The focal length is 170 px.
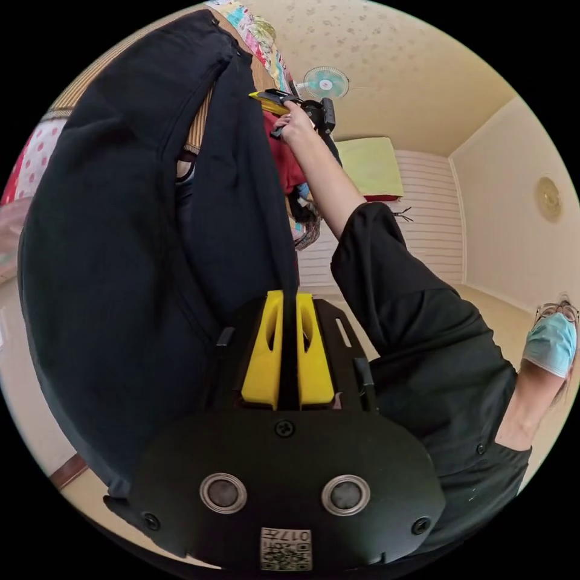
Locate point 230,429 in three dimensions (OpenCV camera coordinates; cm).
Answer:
(-2.1, 4.4, 4.5)

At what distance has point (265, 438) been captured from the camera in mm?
43

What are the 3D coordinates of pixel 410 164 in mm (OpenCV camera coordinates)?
(1892, -2130, 1864)

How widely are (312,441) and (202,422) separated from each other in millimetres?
38

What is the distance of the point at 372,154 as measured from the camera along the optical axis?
174.0cm

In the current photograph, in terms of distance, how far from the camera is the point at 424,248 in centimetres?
217.7

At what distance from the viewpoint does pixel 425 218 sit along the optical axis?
2046mm

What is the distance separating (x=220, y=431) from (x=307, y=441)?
29mm

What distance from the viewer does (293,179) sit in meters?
0.553

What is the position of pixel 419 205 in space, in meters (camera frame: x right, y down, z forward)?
(1.976, -1.431, 2.014)

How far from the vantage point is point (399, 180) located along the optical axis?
177.1 cm

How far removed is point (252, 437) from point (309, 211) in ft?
3.195

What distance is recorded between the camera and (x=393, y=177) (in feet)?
5.833

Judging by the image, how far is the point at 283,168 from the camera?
450 mm

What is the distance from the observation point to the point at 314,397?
2.46 inches
